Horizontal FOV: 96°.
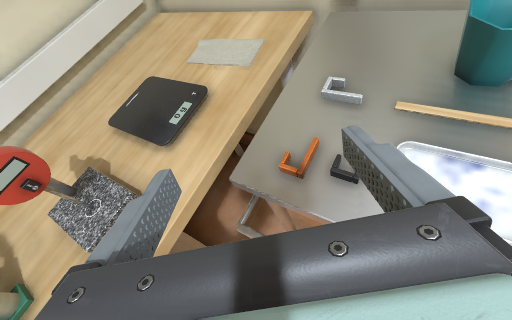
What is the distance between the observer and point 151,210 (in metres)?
0.122

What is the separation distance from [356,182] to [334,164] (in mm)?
38

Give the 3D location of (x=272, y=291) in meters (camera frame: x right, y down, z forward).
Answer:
(0.004, 0.029, 0.051)

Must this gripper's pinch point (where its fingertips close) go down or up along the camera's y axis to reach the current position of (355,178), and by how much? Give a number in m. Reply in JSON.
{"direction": "down", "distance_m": 0.024}

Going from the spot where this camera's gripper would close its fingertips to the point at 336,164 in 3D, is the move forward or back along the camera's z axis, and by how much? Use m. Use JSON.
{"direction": "forward", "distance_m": 0.185}

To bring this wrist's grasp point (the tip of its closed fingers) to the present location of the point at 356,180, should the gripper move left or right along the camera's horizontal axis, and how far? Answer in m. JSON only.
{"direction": "right", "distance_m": 0.138}

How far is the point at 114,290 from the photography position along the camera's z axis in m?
0.062

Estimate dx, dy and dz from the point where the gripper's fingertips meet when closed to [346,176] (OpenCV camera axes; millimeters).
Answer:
(126, 22, 173)

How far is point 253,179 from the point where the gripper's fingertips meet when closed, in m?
0.235

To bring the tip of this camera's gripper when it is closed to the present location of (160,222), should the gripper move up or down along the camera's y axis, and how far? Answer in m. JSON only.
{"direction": "down", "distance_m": 0.033}

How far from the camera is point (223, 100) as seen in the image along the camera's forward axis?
0.509 metres

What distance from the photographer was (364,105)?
39.7 centimetres

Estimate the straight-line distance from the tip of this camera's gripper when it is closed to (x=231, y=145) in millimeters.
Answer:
313

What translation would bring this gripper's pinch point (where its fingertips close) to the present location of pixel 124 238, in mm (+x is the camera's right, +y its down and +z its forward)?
(-57, 33, -51)

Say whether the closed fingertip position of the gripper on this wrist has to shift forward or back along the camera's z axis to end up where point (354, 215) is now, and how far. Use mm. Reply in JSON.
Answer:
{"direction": "forward", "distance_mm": 159}

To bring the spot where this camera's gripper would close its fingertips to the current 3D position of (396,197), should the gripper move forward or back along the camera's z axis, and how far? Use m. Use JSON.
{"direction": "back", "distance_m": 0.065}

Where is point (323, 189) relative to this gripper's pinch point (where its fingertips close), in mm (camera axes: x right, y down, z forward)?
(99, 42, 190)

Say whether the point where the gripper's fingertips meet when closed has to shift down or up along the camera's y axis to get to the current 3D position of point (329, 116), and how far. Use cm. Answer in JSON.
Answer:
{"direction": "up", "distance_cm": 7.7}
